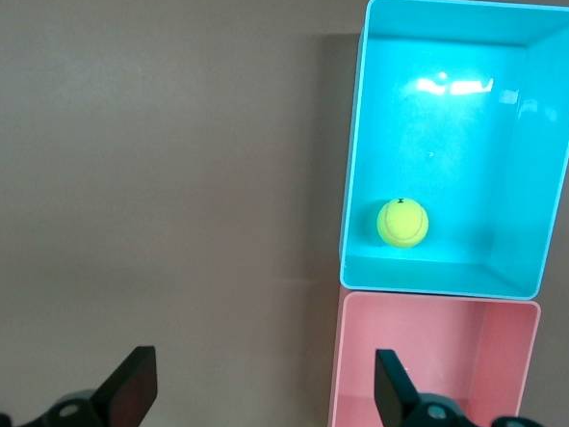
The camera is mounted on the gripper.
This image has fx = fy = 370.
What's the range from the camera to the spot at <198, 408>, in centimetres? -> 58.7 centimetres.
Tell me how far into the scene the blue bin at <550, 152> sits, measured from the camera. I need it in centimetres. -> 42.7 centimetres.
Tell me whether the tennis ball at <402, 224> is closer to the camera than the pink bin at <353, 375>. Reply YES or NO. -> YES.
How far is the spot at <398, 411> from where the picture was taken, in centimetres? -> 11.3 centimetres.
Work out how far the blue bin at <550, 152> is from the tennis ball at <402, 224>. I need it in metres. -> 0.187 metres.
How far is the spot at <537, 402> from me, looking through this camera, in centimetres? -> 56.8 centimetres.
